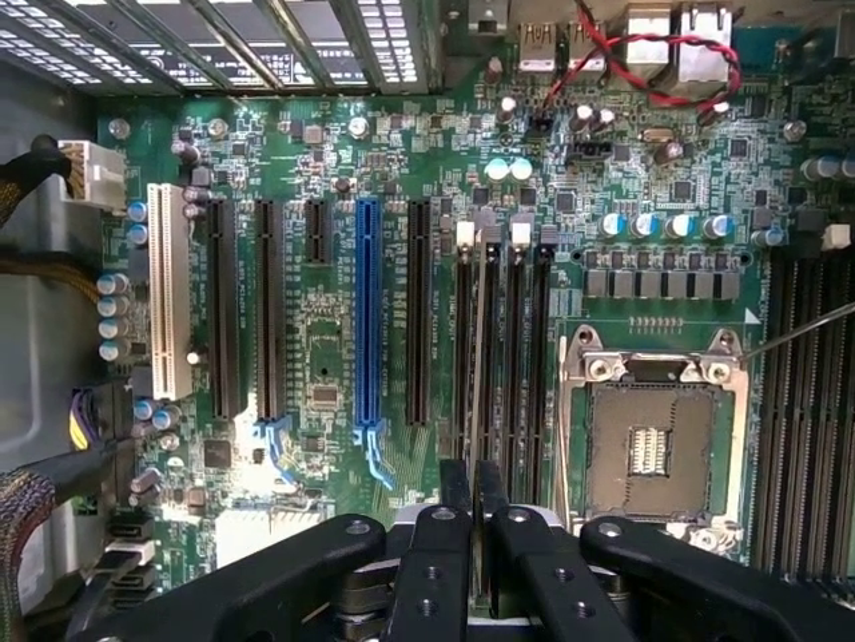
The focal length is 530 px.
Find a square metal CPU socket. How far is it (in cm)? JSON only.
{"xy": [651, 431], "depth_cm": 21.4}
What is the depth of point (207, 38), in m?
0.164
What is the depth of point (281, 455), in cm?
22.5
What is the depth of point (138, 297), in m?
0.220
